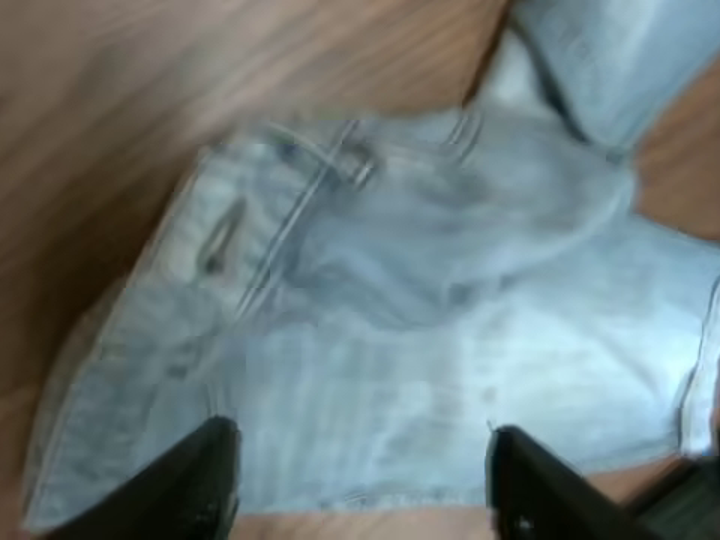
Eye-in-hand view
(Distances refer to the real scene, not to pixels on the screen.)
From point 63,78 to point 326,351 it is 19.4 centimetres.
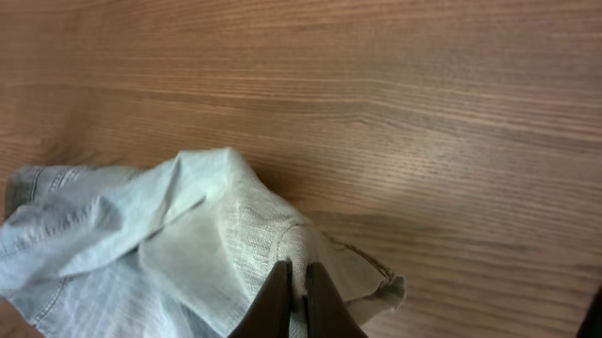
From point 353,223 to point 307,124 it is 11.0 centimetres.
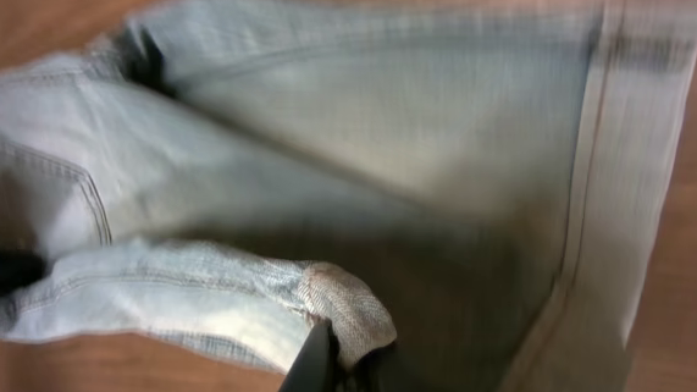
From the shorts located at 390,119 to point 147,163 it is 17.2 centimetres.
